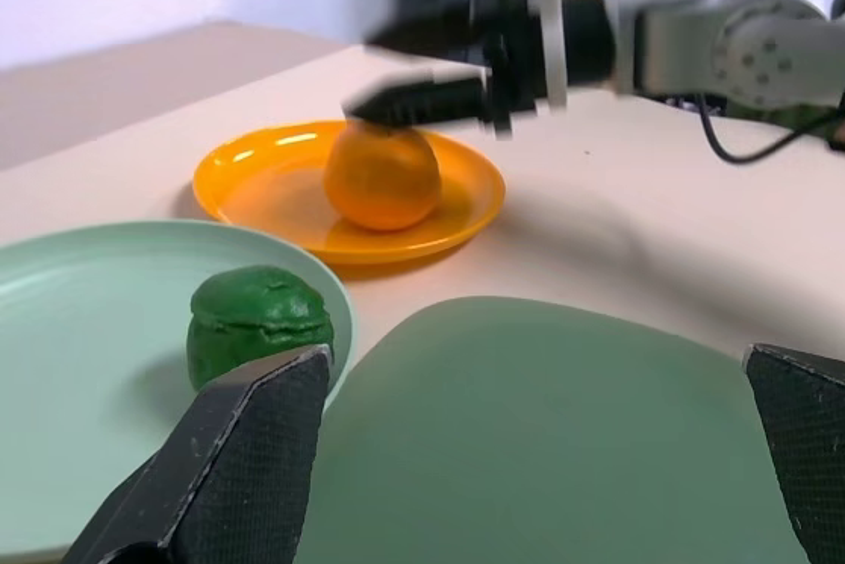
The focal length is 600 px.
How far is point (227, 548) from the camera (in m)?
0.07
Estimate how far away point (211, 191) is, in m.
0.37
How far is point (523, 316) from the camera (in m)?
0.32
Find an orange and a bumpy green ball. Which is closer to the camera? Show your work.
Orange: at (382, 175), depth ≈ 34.1 cm
Bumpy green ball: at (253, 311), depth ≈ 21.6 cm
Compare the depths: 21.6 < 34.1
Closer: bumpy green ball
